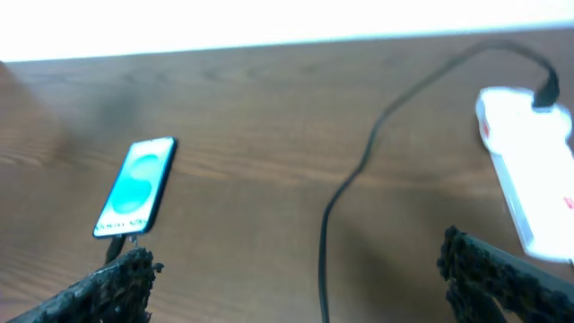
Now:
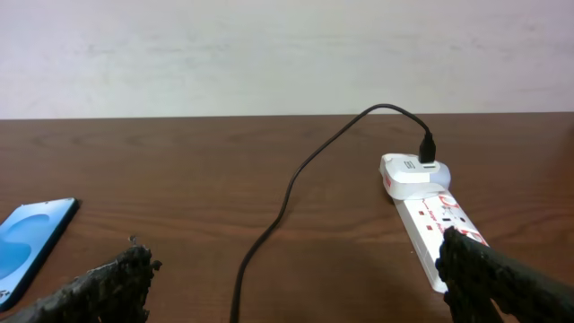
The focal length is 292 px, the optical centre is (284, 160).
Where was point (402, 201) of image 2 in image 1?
[500, 155]
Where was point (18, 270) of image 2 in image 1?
[146, 203]
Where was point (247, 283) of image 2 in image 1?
[332, 228]
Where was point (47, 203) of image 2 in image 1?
[152, 141]
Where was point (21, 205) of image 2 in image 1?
[133, 143]
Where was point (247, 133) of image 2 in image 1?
[323, 63]
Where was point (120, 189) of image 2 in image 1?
[208, 129]
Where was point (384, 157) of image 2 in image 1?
[484, 97]
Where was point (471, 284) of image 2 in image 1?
on the gripper
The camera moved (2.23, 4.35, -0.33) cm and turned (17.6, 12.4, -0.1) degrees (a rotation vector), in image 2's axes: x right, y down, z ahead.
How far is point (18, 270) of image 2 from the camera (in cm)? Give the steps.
Same point in image 1: (146, 203)
Lens distortion: small
Corrected for the turn = (146, 203) rotated by (-17.6, -12.4, 0.1) degrees = (36, 317)
Parallax in y = 317 − 270 = 47 px
Pixels from centre = 317 − 160 = 157 px
Depth = (focal length × move down − pixels from centre × move ahead) ÷ parallax = (292 × 4.35 − 157 × (-0.33)) ÷ 47 = (1270.2 − (-51.81)) ÷ 47 = 1322.01 ÷ 47 = 28.1 cm
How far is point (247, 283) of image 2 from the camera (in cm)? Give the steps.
Same point in image 1: (332, 228)
Lens distortion: small
Corrected for the turn = (332, 228) rotated by (-17.6, -12.4, 0.1) degrees = (270, 332)
Parallax in y = 332 − 283 = 49 px
Pixels from centre = 332 − 160 = 172 px
Depth = (focal length × move down − pixels from centre × move ahead) ÷ parallax = (292 × 4.35 − 172 × (-0.33)) ÷ 49 = (1270.2 − (-56.76)) ÷ 49 = 1326.96 ÷ 49 = 27.1 cm
